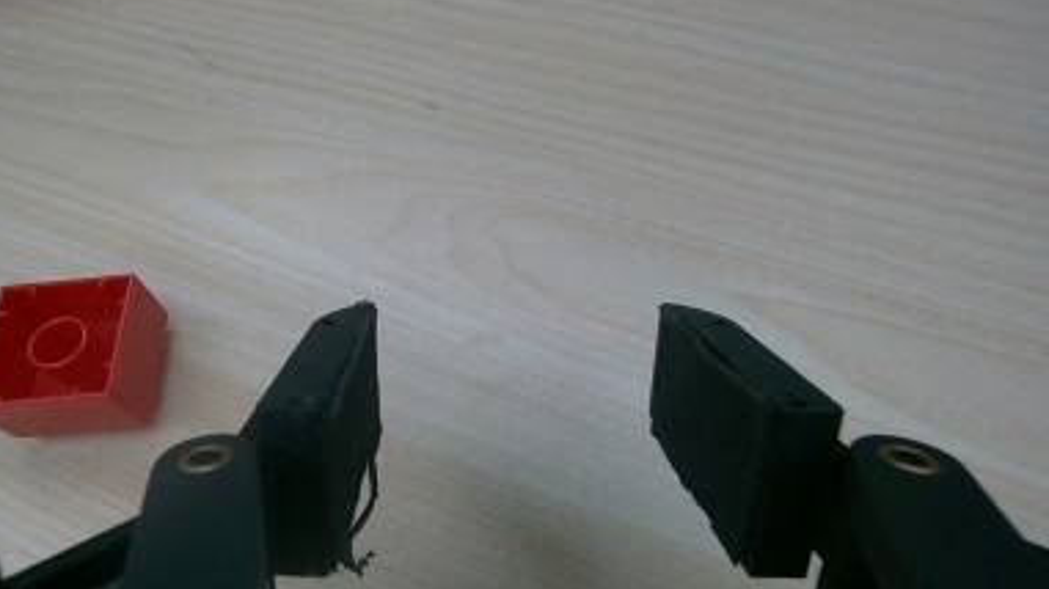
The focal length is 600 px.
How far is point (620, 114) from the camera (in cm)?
20.1
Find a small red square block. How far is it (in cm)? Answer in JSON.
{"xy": [70, 361], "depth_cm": 13.1}
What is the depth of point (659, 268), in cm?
16.9
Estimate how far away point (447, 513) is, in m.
0.135
